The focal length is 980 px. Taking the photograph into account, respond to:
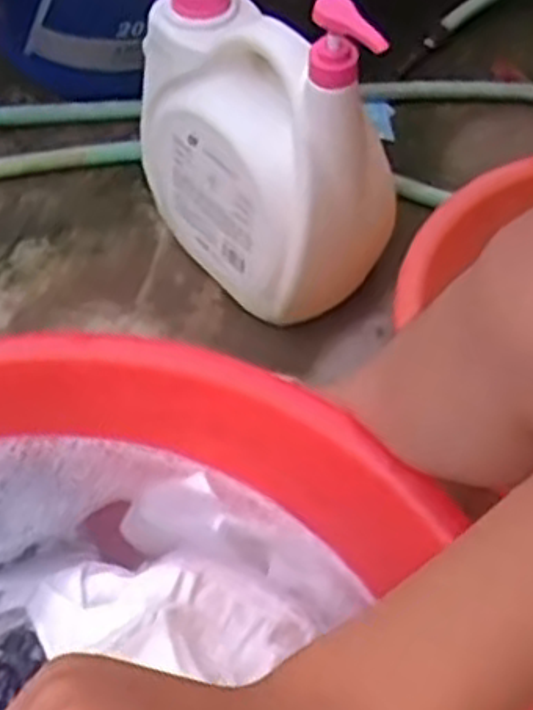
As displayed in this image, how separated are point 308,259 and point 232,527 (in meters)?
0.241

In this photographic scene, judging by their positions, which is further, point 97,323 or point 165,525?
point 97,323

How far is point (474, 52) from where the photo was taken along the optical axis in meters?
1.058

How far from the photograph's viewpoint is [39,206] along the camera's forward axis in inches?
38.67

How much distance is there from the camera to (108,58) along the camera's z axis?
3.249ft

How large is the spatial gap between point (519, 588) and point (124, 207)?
78.2 cm

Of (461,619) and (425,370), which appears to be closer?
(461,619)

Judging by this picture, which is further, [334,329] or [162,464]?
[334,329]

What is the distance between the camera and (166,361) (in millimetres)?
640

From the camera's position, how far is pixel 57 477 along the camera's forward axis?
2.217 ft

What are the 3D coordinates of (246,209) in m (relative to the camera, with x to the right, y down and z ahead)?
(-0.016, -0.120, 0.801)

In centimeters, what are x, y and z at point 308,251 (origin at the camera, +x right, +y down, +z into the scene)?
(3.4, -8.4, 79.3)

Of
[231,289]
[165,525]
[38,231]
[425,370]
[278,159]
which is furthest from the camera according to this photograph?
[38,231]

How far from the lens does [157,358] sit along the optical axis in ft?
2.105

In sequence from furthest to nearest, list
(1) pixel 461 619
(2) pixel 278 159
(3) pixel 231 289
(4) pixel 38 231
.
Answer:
(4) pixel 38 231 → (3) pixel 231 289 → (2) pixel 278 159 → (1) pixel 461 619

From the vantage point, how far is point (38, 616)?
62.6 centimetres

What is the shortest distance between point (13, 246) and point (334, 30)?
16.75 inches

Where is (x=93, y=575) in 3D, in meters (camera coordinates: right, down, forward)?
(-0.110, 0.140, 0.639)

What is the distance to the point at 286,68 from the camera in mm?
734

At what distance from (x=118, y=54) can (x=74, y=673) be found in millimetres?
851

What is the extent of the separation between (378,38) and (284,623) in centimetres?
38.5

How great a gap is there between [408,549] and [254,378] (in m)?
0.141

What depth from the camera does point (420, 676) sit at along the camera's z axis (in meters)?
0.250
